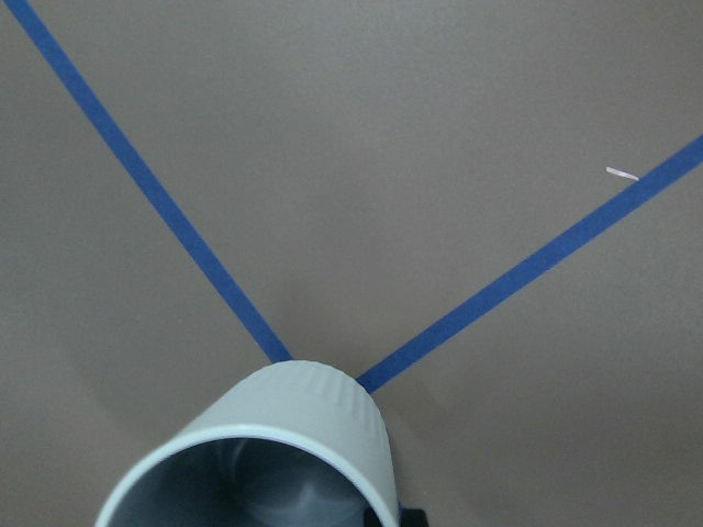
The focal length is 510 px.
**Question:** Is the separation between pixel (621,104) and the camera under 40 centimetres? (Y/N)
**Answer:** Y

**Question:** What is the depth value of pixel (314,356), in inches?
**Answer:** 9.7 inches

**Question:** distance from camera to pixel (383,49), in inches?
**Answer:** 9.2 inches

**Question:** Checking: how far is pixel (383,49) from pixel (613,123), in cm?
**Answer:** 10.7 centimetres

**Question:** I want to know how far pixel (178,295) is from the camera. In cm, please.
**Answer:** 25.2 centimetres

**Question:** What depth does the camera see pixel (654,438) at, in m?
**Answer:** 0.228 metres

